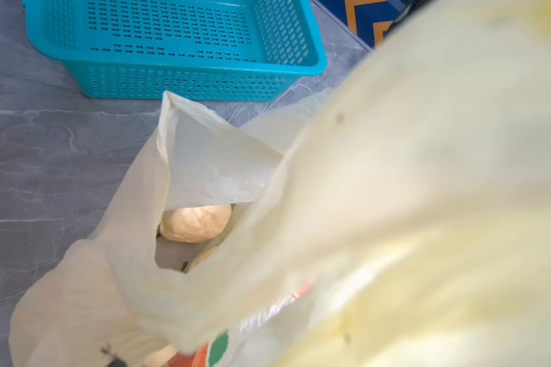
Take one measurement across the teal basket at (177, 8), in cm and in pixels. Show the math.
True size ~ 35.5 cm
Opposite edges: (26, 12), (311, 12)
Apparent size = 311 - 26 = 285 px
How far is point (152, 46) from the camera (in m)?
0.474
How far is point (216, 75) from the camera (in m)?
0.400
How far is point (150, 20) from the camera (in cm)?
49.1
